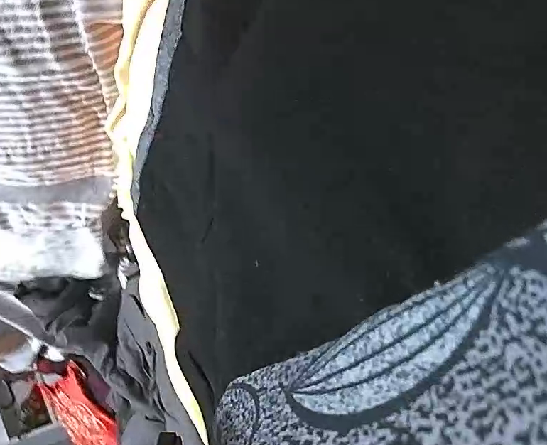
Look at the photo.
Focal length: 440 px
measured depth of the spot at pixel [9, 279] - 74.3 centimeters
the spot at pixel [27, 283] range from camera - 77.0 centimeters
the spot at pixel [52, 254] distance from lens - 68.5 centimeters
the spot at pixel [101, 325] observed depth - 82.2 centimeters
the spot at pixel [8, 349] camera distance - 117.1 centimeters
